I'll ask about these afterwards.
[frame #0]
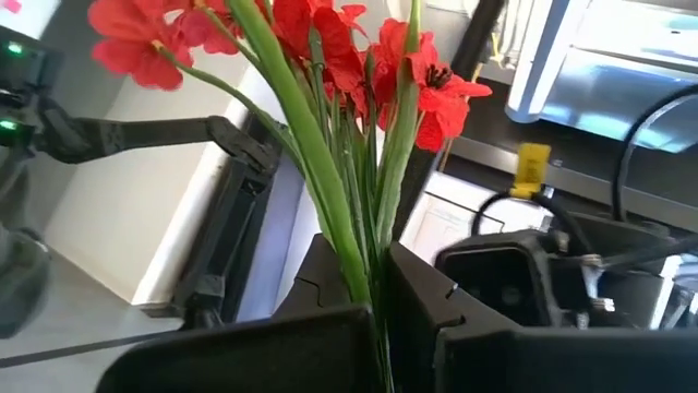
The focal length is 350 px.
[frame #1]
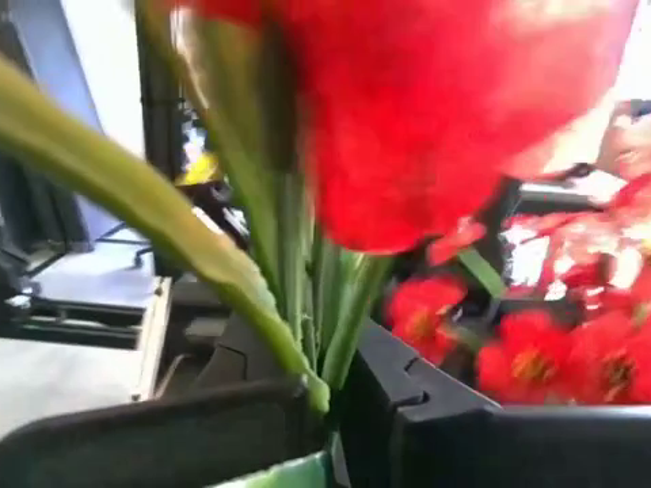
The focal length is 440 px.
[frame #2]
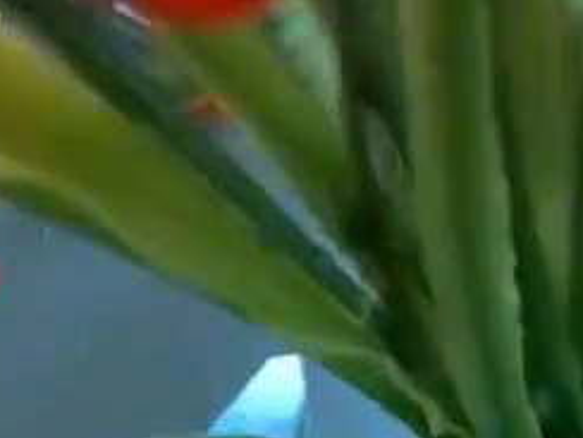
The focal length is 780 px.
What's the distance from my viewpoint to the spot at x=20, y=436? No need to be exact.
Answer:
0.3m
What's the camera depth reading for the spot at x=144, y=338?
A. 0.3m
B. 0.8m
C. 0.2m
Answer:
A
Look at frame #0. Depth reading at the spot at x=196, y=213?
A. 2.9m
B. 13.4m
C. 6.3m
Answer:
A
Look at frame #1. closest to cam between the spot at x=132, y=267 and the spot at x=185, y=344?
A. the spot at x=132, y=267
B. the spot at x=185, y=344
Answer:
B
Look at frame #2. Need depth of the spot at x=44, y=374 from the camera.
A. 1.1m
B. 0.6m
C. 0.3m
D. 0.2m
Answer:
C
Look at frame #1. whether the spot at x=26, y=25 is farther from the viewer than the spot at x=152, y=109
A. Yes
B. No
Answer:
A
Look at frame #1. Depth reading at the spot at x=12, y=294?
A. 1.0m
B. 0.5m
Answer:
B
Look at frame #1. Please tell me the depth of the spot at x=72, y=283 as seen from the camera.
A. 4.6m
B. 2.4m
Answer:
B
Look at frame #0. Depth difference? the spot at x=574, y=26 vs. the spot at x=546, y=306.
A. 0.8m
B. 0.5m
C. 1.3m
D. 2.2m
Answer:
C
